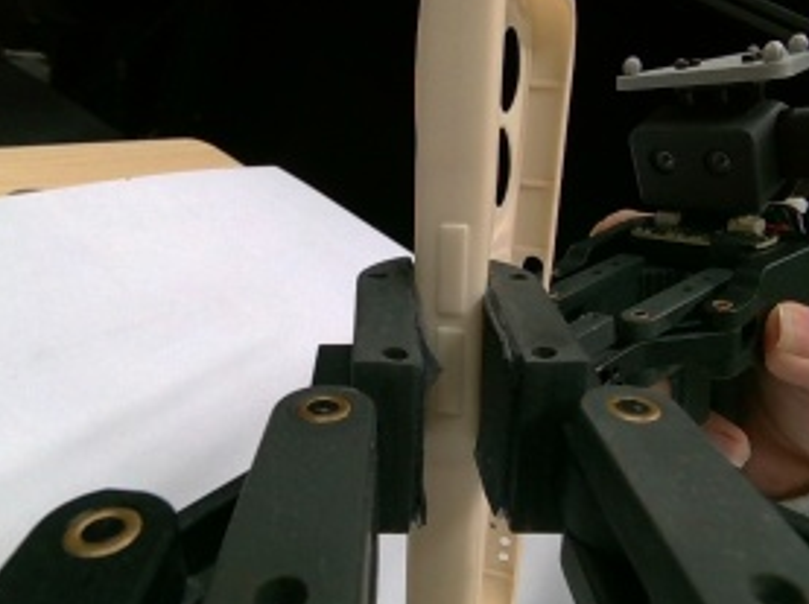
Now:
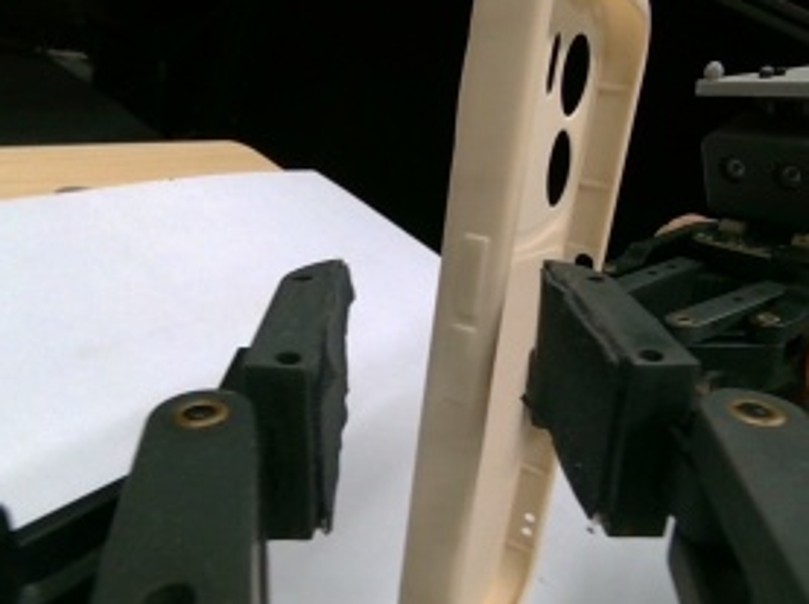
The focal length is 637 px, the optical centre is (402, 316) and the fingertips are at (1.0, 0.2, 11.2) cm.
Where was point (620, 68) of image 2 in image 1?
[550, 63]
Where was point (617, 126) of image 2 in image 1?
[553, 123]
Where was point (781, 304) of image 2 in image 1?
[730, 290]
